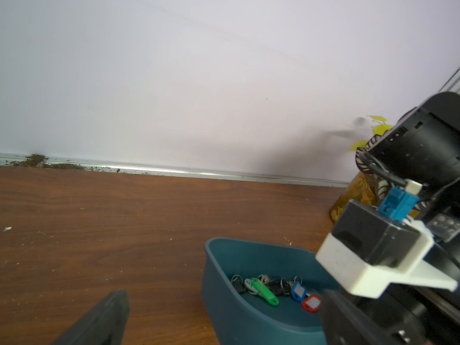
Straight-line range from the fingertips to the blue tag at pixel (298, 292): 27.9 cm.
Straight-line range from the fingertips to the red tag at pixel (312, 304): 28.0 cm.
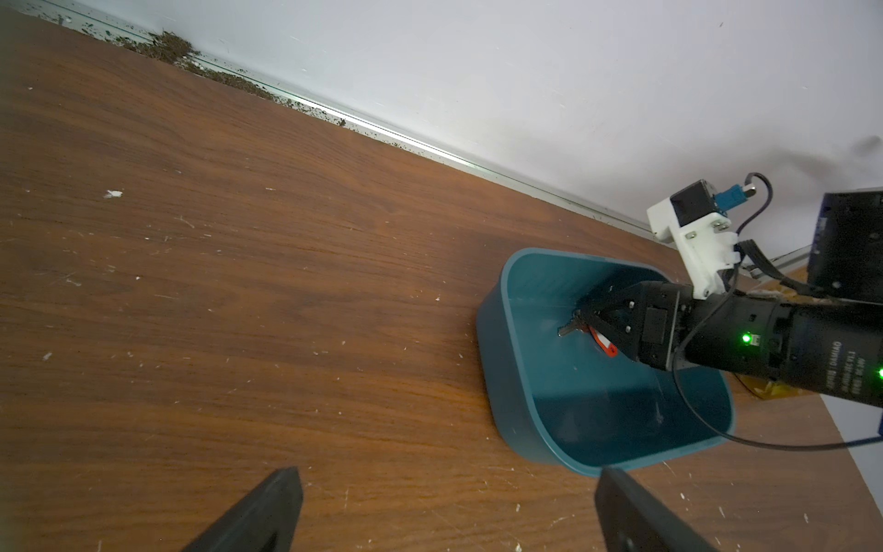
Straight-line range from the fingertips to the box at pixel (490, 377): 15.8 cm.
